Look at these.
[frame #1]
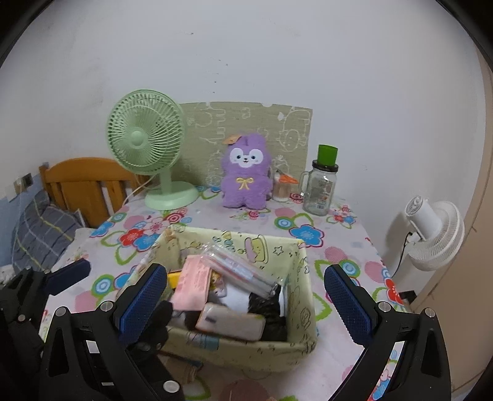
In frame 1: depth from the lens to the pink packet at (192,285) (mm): 205
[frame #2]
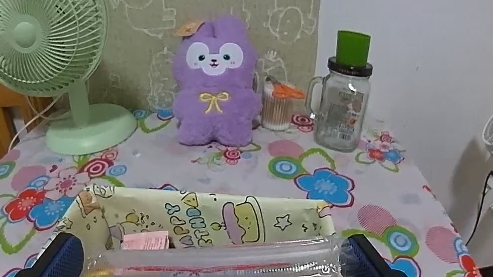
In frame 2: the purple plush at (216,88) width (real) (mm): 124
